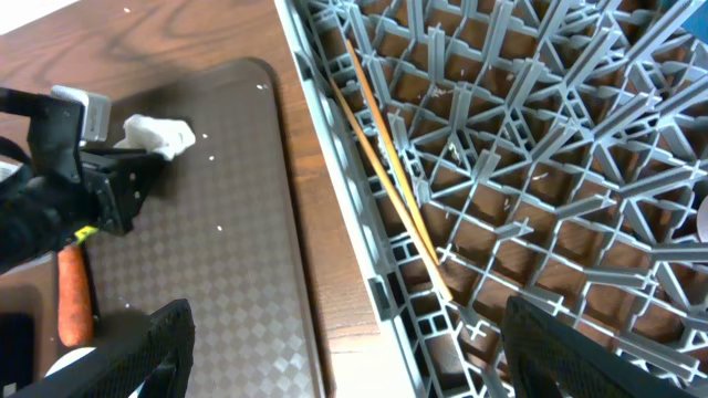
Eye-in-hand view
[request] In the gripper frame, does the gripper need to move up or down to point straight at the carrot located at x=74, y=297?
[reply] It's down in the gripper's frame.
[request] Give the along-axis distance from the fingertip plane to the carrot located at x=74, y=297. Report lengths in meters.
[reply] It's 0.235 m.
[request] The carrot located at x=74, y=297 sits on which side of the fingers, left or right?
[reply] Easy: left.
